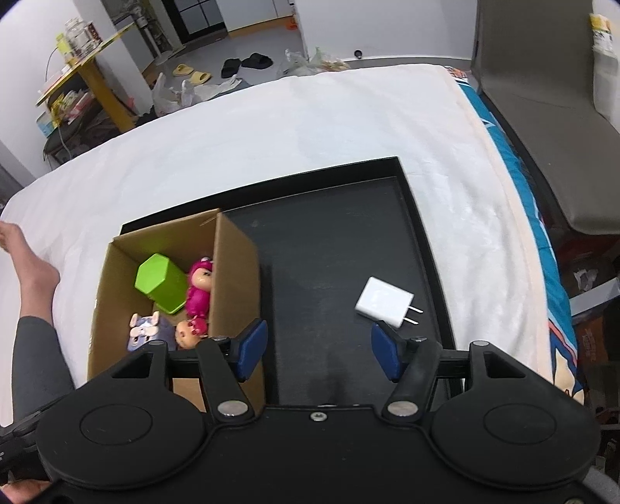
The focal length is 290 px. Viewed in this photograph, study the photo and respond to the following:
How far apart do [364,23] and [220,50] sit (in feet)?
4.693

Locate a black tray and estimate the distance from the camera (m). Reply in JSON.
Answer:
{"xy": [422, 248], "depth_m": 0.292}

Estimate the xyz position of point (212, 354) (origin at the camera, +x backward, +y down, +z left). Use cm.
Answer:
(-8.3, 3.1, 3.4)

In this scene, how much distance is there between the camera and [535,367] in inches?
8.32

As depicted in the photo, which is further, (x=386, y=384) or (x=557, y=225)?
(x=557, y=225)

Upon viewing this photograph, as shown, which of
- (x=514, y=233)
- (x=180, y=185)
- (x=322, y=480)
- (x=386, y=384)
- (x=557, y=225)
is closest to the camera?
(x=322, y=480)

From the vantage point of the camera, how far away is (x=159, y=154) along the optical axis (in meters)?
0.508

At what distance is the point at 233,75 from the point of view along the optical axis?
1453mm

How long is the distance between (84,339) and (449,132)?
0.656 m

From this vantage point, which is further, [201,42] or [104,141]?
[201,42]

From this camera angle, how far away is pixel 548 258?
263 millimetres

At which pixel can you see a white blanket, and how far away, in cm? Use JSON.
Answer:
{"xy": [294, 128], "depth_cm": 44.9}

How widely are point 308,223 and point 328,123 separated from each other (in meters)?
0.207

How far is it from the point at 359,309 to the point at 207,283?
0.157 m

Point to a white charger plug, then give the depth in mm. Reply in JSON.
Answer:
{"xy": [385, 300], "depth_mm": 266}

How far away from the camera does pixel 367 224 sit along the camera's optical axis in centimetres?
32.7

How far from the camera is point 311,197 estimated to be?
35.5cm

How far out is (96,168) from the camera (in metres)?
0.565

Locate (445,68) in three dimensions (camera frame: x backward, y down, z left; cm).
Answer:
(-46.0, -38.7, -25.8)

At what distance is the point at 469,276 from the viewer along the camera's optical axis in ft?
0.916
